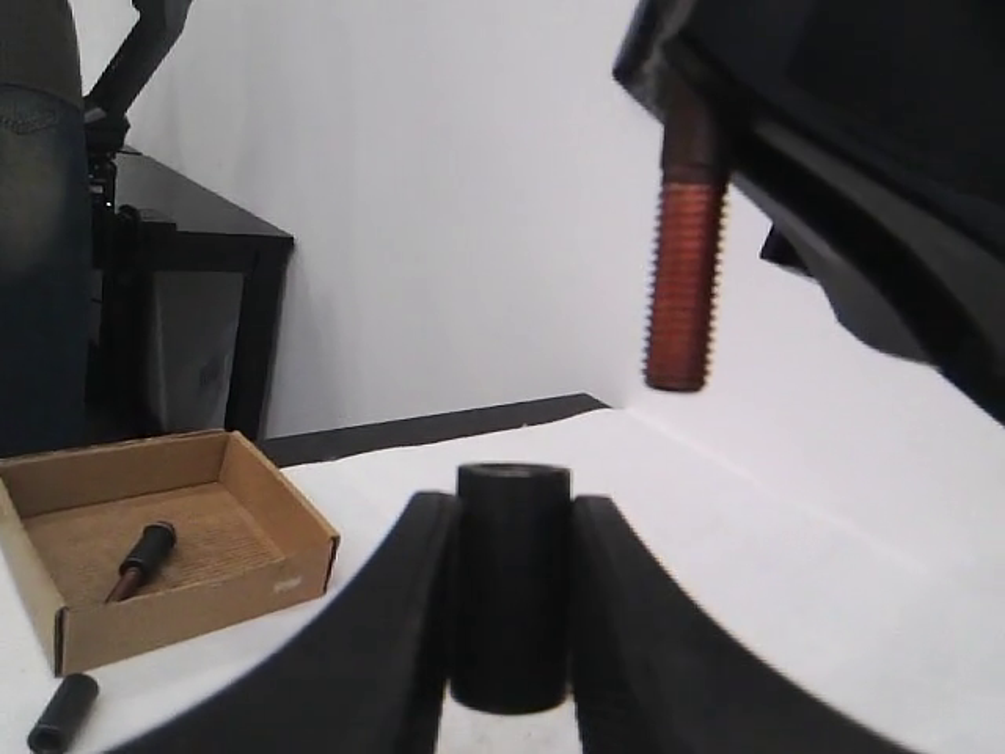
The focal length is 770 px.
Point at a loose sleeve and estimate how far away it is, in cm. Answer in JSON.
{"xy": [60, 709], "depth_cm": 34.5}
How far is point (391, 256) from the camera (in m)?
1.227
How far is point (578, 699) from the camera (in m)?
0.105
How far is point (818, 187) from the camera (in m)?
0.107
